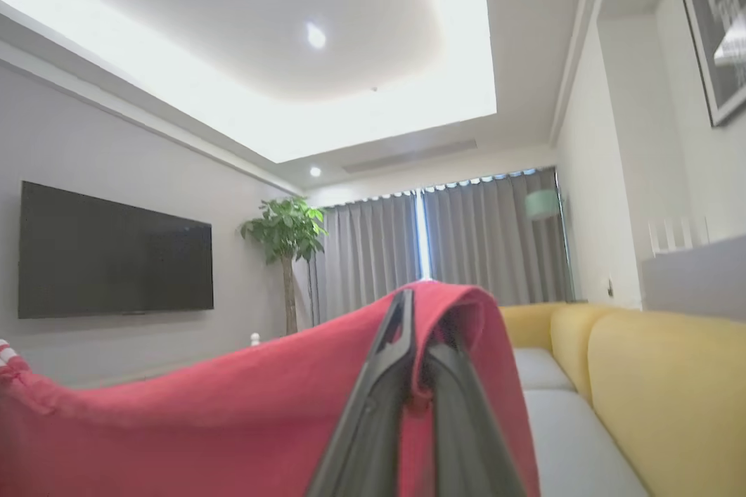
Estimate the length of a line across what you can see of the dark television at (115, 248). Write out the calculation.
True size ≈ 70.6 cm
Opposite edges: (115, 202), (115, 314)
Apparent size = 314 − 202 = 112 px
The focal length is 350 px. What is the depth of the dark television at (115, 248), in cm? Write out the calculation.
Depth = focal length × true size ÷ apparent size = 350 × 70.6 ÷ 112 = 220.6 cm
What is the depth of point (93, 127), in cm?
212.0
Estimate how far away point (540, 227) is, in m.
3.56
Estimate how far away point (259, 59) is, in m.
2.24
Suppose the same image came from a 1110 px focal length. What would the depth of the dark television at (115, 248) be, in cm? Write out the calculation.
Depth = focal length × true size ÷ apparent size = 1110 × 70.6 ÷ 112 = 699.7 cm
